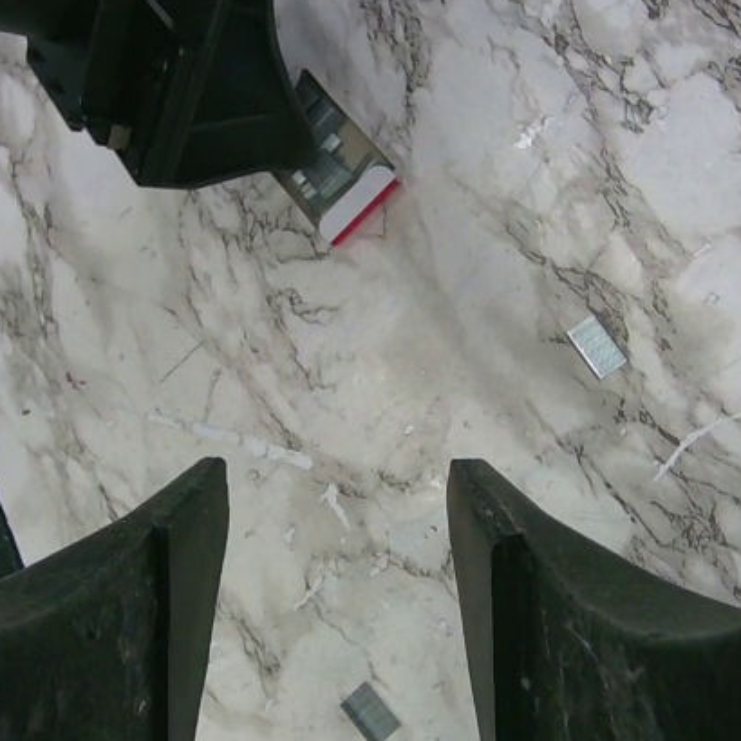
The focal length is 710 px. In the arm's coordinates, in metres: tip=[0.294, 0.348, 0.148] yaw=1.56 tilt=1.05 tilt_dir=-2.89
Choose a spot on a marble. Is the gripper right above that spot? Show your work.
Marble: at (682, 143)
Where the gripper would land: (487, 465)
Gap right in the picture ≈ 0.074 m
Gap up in the picture ≈ 0.111 m
Picture right, in the arm's axes = (cos(yaw), sin(yaw)) = (cos(1.56), sin(1.56)) = (0.011, 1.000)
Picture up, in the arm's axes = (-sin(yaw), cos(yaw)) = (-1.000, 0.011)
Move = gap right · picture right + gap up · picture up = 0.074 · (0.011, 1.000) + 0.111 · (-1.000, 0.011) = (-0.110, 0.075) m
New position = tip + move = (0.294, 0.348) + (-0.110, 0.075) = (0.184, 0.423) m
Distance to move = √((-0.110)² + 0.075²) = 0.133 m
Lined up (within 0.02 m)? 0.133 ≥ 0.02, so no
